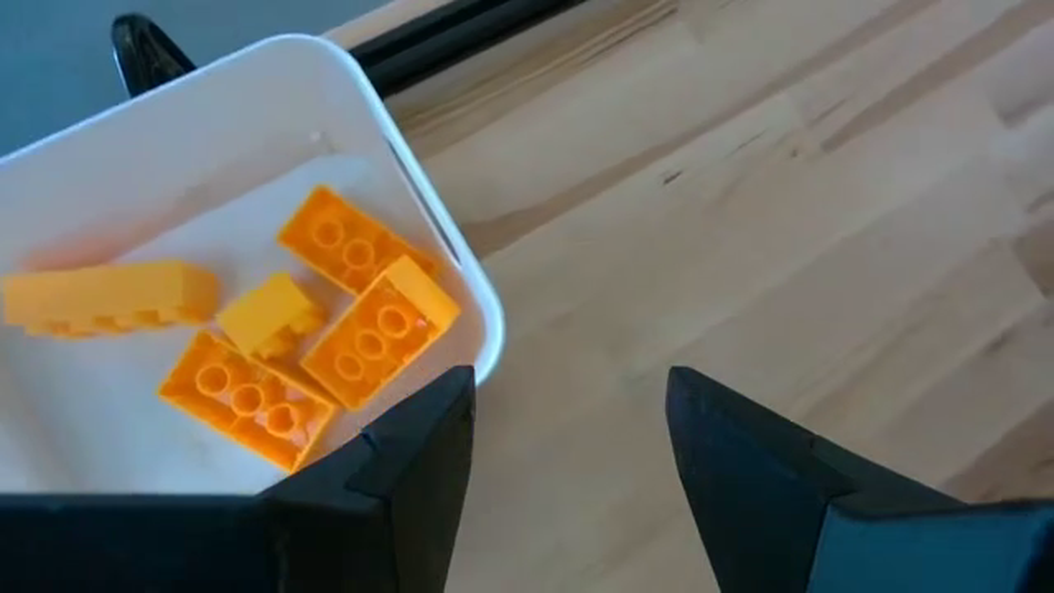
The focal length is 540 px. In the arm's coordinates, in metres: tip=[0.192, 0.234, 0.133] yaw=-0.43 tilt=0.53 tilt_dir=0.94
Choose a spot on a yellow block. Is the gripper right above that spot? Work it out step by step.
Yellow block: pixel (272, 315)
Spot straight below the gripper: (518, 394)
Error right in the image ≈ -0.102 m
Error up in the image ≈ 0.031 m
Image right, in the arm's axes = (cos(yaw), sin(yaw)) = (cos(-0.43), sin(-0.43)) = (0.909, -0.417)
Image up, in the arm's axes = (-sin(yaw), cos(yaw)) = (0.417, 0.909)
Move = error right · image right + error up · image up = -0.102 · (0.909, -0.417) + 0.031 · (0.417, 0.909) = (-0.080, 0.071) m
Goal = tip + move = (0.192, 0.234) + (-0.080, 0.071) = (0.112, 0.305) m
Length of the move = √((-0.080)² + 0.071²) = 0.107 m
Lined up (within 0.02 m)? 0.107 ≥ 0.02, so no
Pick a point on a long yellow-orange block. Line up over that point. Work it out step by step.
Long yellow-orange block: pixel (129, 297)
Spot straight below the gripper: (518, 394)
Error right in the image ≈ -0.158 m
Error up in the image ≈ 0.038 m
Image right, in the arm's axes = (cos(yaw), sin(yaw)) = (cos(-0.43), sin(-0.43)) = (0.909, -0.417)
Image up, in the arm's axes = (-sin(yaw), cos(yaw)) = (0.417, 0.909)
Move = error right · image right + error up · image up = -0.158 · (0.909, -0.417) + 0.038 · (0.417, 0.909) = (-0.128, 0.100) m
Goal = tip + move = (0.192, 0.234) + (-0.128, 0.100) = (0.064, 0.334) m
Length of the move = √((-0.128)² + 0.100²) = 0.162 m
Lined up before the move (within 0.02 m)? 0.162 ≥ 0.02, so no
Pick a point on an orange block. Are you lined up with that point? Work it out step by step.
Orange block: pixel (335, 238)
Spot straight below the gripper: (518, 394)
Error right in the image ≈ -0.082 m
Error up in the image ≈ 0.066 m
Image right, in the arm's axes = (cos(yaw), sin(yaw)) = (cos(-0.43), sin(-0.43)) = (0.909, -0.417)
Image up, in the arm's axes = (-sin(yaw), cos(yaw)) = (0.417, 0.909)
Move = error right · image right + error up · image up = -0.082 · (0.909, -0.417) + 0.066 · (0.417, 0.909) = (-0.047, 0.094) m
Goal = tip + move = (0.192, 0.234) + (-0.047, 0.094) = (0.145, 0.328) m
Length of the move = √((-0.047)² + 0.094²) = 0.105 m
Lined up (within 0.02 m)? 0.105 ≥ 0.02, so no
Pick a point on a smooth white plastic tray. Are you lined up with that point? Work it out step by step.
Smooth white plastic tray: pixel (177, 178)
Spot straight below the gripper: (518, 394)
Error right in the image ≈ -0.145 m
Error up in the image ≈ 0.089 m
Image right, in the arm's axes = (cos(yaw), sin(yaw)) = (cos(-0.43), sin(-0.43)) = (0.909, -0.417)
Image up, in the arm's axes = (-sin(yaw), cos(yaw)) = (0.417, 0.909)
Move = error right · image right + error up · image up = -0.145 · (0.909, -0.417) + 0.089 · (0.417, 0.909) = (-0.095, 0.141) m
Goal = tip + move = (0.192, 0.234) + (-0.095, 0.141) = (0.097, 0.375) m
Length of the move = √((-0.095)² + 0.141²) = 0.170 m
Lined up (within 0.02 m)? 0.170 ≥ 0.02, so no
